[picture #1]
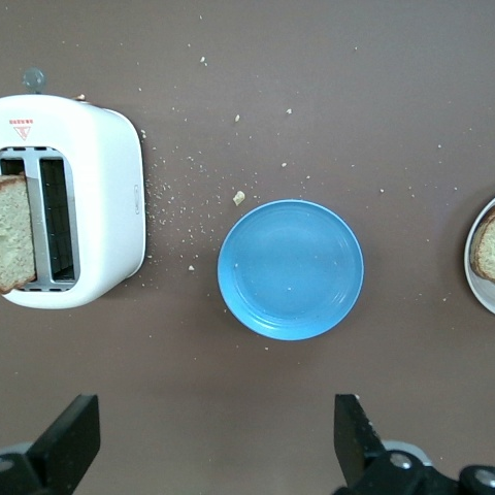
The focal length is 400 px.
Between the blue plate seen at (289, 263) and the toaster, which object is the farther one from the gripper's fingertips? blue plate
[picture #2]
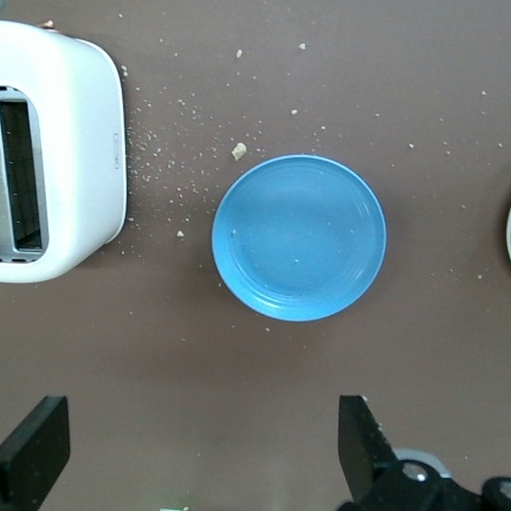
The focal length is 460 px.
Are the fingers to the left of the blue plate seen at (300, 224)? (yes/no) yes
